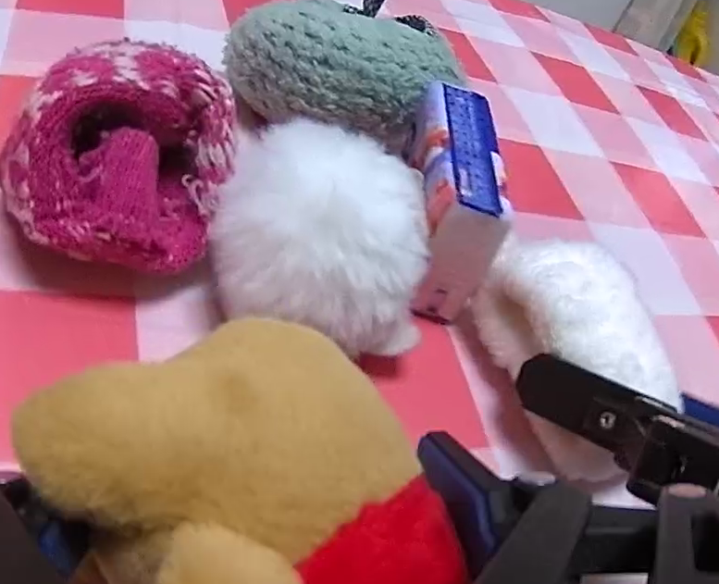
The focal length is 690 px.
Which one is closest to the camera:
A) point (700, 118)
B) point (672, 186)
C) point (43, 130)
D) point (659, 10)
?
point (43, 130)

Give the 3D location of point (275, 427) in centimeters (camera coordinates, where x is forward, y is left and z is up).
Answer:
(10.4, 1.3, -2.1)

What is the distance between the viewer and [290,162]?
17.5 centimetres

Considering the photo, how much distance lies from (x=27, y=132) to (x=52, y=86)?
0.046 feet

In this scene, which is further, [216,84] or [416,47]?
[416,47]

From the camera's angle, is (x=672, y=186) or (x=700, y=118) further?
(x=700, y=118)

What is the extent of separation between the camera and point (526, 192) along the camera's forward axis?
314 mm

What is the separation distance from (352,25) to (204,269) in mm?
106

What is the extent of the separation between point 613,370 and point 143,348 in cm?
13.3

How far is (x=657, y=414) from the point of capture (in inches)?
6.17

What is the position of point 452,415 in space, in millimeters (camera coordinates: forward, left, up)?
(213, -29, -38)

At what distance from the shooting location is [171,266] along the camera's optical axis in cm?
18.4

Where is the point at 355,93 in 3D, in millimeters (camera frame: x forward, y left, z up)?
(234, 0, 69)

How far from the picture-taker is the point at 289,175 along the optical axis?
172 mm

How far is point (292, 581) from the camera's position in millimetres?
94

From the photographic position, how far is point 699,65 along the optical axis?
5.753 ft

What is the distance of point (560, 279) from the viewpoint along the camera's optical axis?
0.665ft

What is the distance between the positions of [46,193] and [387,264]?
0.091 m

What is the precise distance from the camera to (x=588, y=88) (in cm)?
43.8

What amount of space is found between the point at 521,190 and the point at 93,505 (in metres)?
0.260

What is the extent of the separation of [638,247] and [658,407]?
7.27 inches

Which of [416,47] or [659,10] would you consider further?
[659,10]

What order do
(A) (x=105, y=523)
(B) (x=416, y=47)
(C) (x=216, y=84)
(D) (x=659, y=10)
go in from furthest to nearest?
(D) (x=659, y=10)
(B) (x=416, y=47)
(C) (x=216, y=84)
(A) (x=105, y=523)
